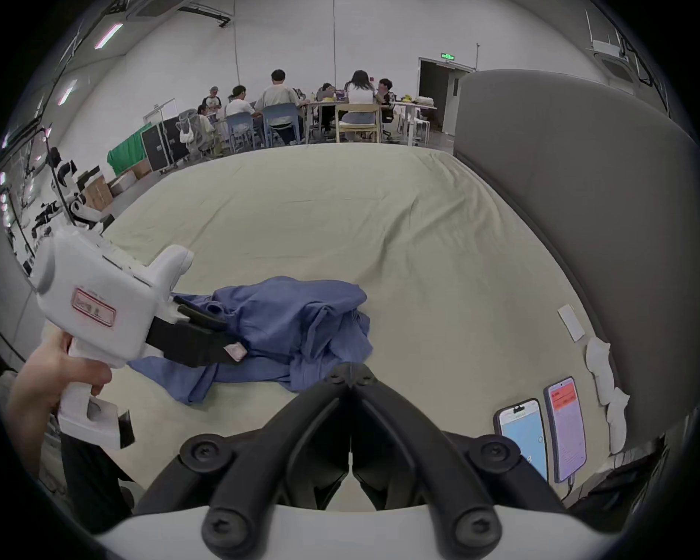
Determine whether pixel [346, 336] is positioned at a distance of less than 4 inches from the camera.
no

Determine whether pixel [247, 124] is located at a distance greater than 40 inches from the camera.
yes

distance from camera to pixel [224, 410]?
8.0 inches

